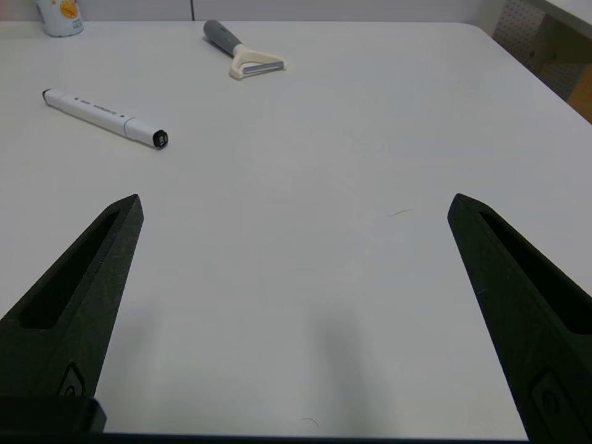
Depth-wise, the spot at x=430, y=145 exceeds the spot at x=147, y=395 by 17.4 centimetres.
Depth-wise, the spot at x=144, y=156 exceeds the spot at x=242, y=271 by 8.0 centimetres.
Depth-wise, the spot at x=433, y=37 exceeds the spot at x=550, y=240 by 27.6 centimetres.
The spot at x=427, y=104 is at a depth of 41.0 centimetres.
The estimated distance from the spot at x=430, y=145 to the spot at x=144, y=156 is 24.1 centimetres.
